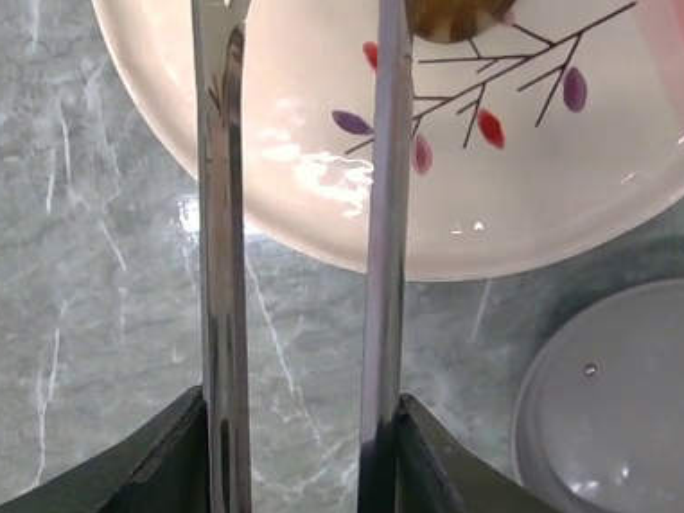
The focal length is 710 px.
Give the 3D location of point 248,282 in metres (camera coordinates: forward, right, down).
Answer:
(0.259, -0.034, 0.010)

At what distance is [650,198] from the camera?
0.719ft

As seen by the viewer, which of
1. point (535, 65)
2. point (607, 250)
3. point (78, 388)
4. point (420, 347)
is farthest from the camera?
point (78, 388)

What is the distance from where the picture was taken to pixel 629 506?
0.259 metres

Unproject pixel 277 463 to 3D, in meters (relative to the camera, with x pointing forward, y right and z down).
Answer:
(0.290, -0.027, 0.087)

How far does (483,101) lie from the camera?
219 mm

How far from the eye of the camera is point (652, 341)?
0.243 meters

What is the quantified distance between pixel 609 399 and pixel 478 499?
0.188 meters

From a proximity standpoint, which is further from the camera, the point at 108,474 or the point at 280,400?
the point at 280,400

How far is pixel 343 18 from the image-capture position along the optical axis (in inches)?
8.43

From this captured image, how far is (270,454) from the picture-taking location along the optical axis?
28.9 cm

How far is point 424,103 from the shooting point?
0.221 metres

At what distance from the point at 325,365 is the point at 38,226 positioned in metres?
0.119

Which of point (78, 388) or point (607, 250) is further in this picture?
point (78, 388)

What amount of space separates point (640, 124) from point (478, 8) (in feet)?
0.199

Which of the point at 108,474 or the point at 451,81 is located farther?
the point at 451,81

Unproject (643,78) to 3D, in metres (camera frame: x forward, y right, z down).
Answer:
(0.211, 0.088, -0.052)

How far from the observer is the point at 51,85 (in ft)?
0.784

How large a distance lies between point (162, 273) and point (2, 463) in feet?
0.428

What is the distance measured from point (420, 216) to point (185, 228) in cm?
8.4

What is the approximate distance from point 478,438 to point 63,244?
0.176 metres

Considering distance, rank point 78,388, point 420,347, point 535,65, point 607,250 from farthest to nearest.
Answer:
point 78,388
point 420,347
point 607,250
point 535,65

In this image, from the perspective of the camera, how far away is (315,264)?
0.833 ft
